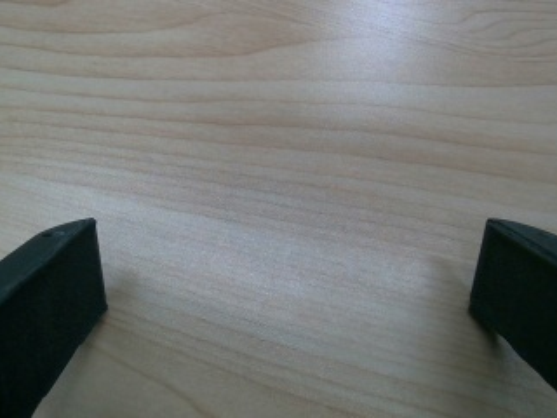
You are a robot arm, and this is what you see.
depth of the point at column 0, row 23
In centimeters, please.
approx. 14 cm
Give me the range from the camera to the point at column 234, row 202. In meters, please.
approx. 0.11 m
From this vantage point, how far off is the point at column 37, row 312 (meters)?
approx. 0.06 m
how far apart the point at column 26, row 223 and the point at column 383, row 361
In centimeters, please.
approx. 10 cm
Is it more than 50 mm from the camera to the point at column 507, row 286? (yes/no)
yes
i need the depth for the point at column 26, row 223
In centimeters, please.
approx. 10 cm
